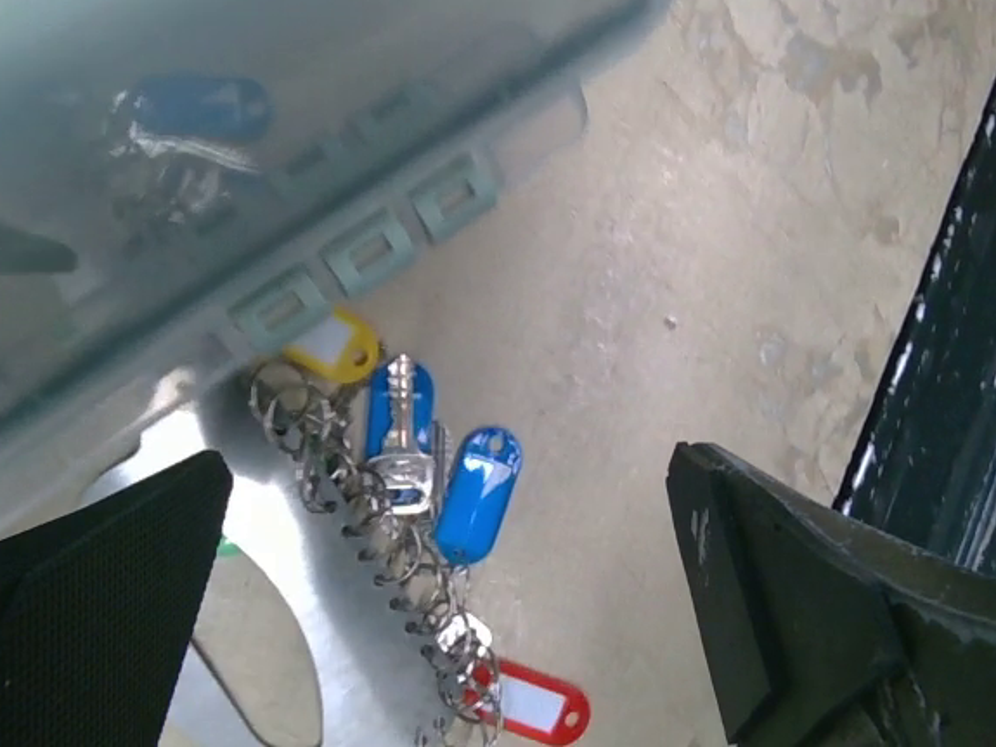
tcp to the blue key at (x=489, y=460) along the approach axis, how far
Use m. Just the number. -> 0.062
you're the gripper. is the red tag at (x=544, y=704) less than 0.2 m from your fingertips? (yes/no) -> yes
What is the forward (approach-axis) distance from the jaw tips to the yellow tag at (x=336, y=349)? Use m. Just the number. -> 0.084
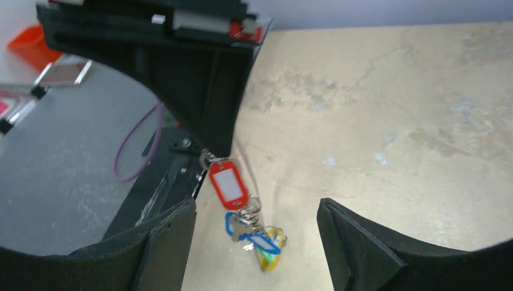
tcp to the red-headed key along the approach axis, how far
Use m. Just the number. -> 0.036
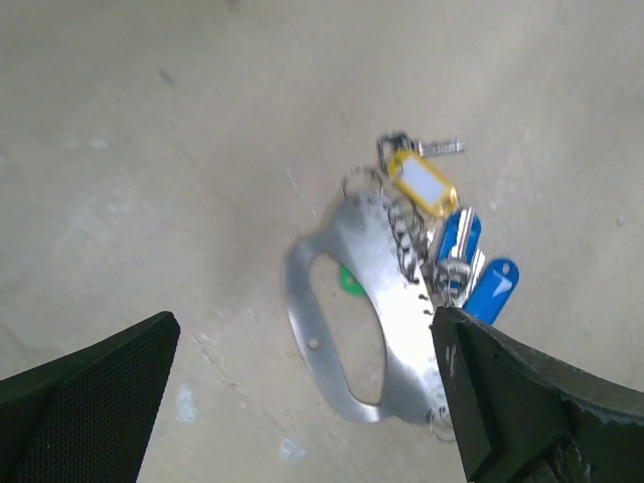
tcp to the yellow tag along the approach axis, how far
Use m. Just the number. -> 0.119
